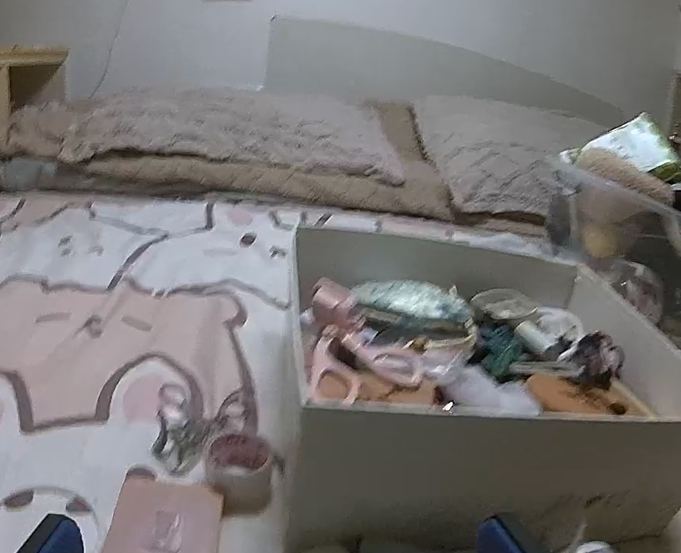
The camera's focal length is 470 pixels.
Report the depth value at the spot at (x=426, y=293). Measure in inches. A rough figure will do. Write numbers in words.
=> fifteen inches
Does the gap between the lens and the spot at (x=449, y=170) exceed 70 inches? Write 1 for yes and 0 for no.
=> 0
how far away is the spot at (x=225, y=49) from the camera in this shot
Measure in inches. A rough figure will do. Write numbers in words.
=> forty-six inches
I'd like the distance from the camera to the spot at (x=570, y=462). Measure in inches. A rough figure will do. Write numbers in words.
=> nine inches
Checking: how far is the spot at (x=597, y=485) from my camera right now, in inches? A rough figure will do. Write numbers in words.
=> nine inches
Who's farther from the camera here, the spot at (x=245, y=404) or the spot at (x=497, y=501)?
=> the spot at (x=245, y=404)
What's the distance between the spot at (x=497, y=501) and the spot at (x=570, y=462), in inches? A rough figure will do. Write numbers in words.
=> two inches
